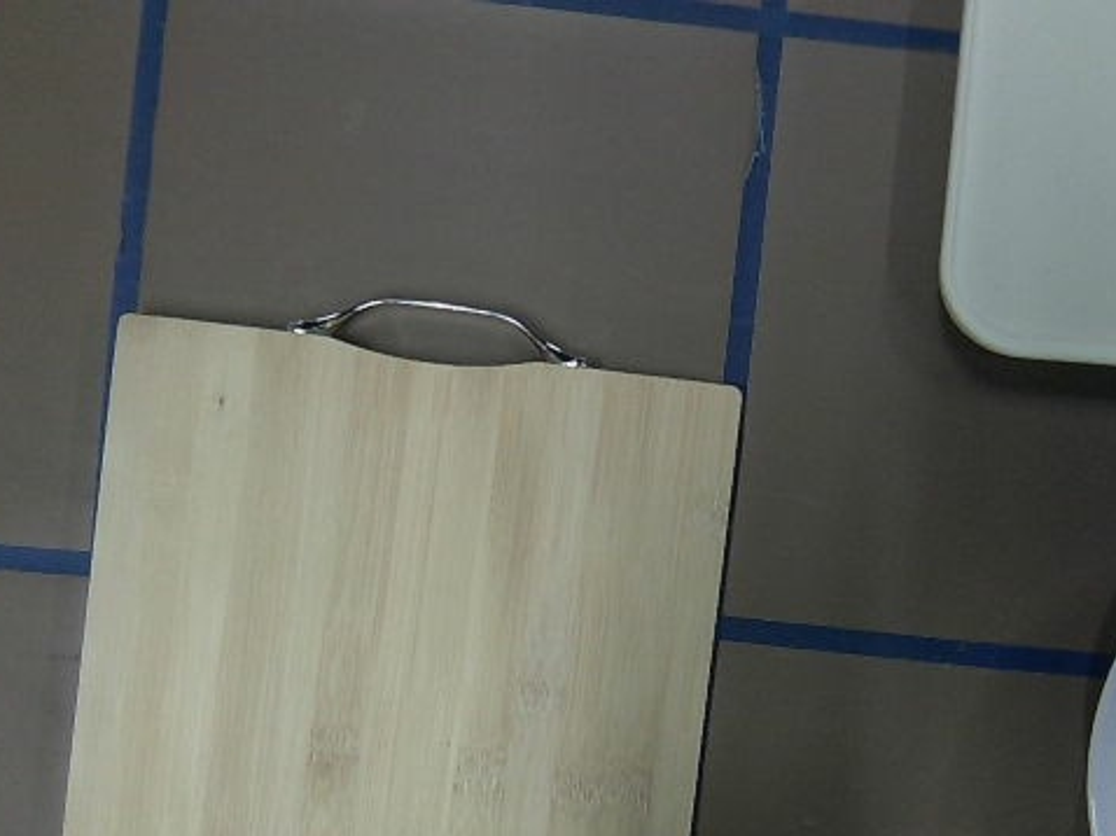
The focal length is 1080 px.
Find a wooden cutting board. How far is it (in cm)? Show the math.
Pixel: (402, 596)
Edges: (77, 716), (694, 786)
Apparent span = √((694 - 77)² + (786 - 716)²) = 621 px
Real span ≈ 24.0 cm
Depth = focal length · real span / apparent span = 1080 · 24.0 / 621 = 41.7 cm
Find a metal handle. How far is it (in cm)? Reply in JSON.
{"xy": [335, 321], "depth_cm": 41.8}
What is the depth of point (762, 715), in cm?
42.5
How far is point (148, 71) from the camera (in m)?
0.417
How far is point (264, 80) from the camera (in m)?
0.417
